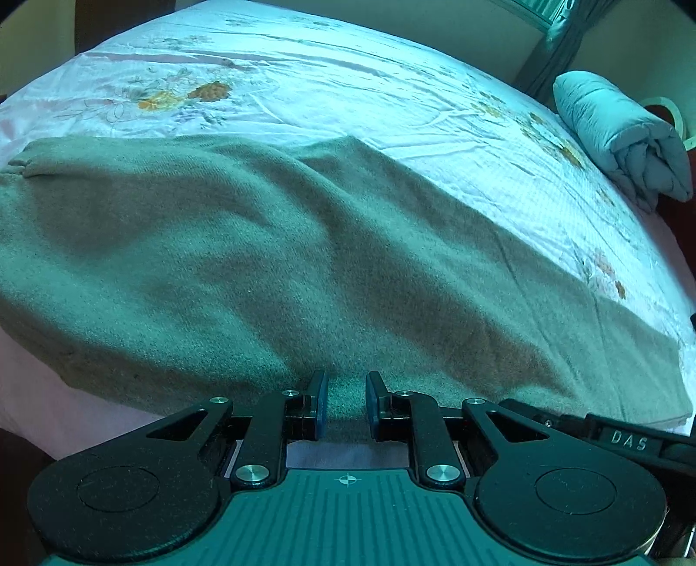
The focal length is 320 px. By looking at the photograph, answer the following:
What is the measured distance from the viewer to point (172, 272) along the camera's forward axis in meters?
0.165

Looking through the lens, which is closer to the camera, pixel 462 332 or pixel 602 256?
pixel 462 332

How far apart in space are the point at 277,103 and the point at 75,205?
0.293 m

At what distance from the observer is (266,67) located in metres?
0.421

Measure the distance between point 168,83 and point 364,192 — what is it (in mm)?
365

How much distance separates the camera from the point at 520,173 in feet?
1.472

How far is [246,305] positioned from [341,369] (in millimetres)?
62

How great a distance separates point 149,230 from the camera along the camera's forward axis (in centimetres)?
17.4

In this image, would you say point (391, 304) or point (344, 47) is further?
point (344, 47)

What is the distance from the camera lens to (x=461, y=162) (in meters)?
0.387

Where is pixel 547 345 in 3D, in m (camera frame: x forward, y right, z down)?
(0.244, 0.175, 0.040)

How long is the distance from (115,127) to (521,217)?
1.673 ft

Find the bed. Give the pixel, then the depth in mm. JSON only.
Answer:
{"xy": [348, 87], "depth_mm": 433}

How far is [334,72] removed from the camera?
1.517 feet

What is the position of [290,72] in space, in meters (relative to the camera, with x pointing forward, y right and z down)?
(0.427, -0.092, -0.368)

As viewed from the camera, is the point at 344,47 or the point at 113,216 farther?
the point at 344,47

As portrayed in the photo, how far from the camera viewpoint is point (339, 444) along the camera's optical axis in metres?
0.157

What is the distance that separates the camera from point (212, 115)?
1.020 ft
